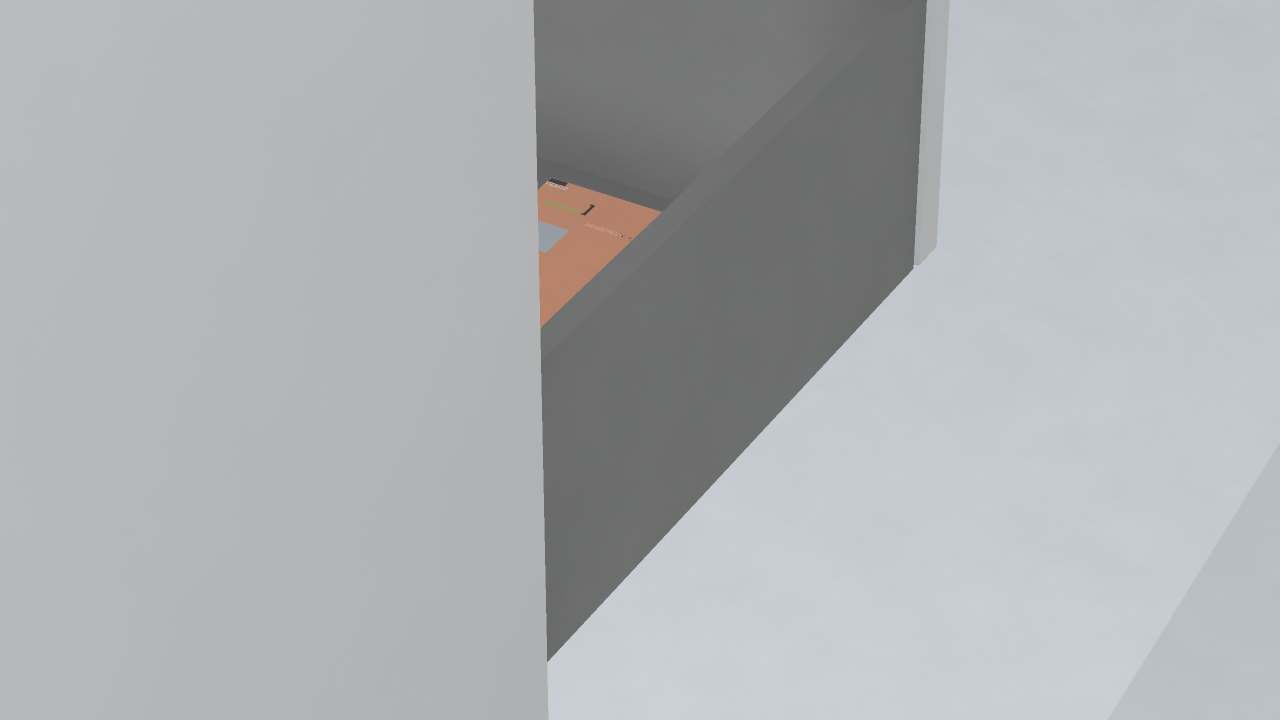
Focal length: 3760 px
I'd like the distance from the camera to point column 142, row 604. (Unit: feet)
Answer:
2.7
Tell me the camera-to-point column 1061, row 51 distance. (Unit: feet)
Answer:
11.8
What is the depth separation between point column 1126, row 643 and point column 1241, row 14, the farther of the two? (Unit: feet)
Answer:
2.5
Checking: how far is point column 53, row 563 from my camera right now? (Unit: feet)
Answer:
2.5
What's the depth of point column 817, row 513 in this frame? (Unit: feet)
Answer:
9.9
